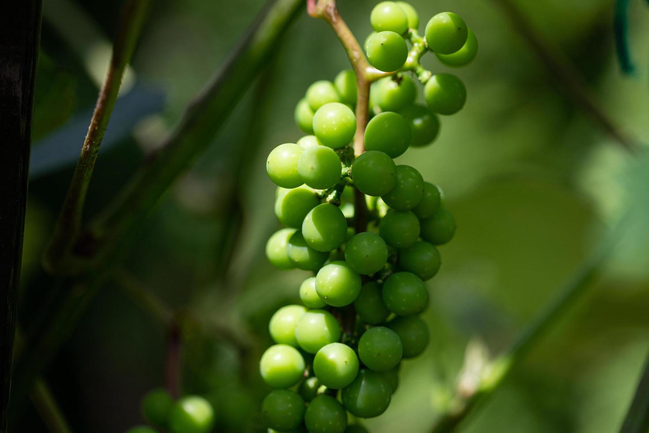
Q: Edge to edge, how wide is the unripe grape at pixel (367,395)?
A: Around 1.2 centimeters.
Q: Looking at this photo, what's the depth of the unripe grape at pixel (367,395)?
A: Around 22.1 centimeters.
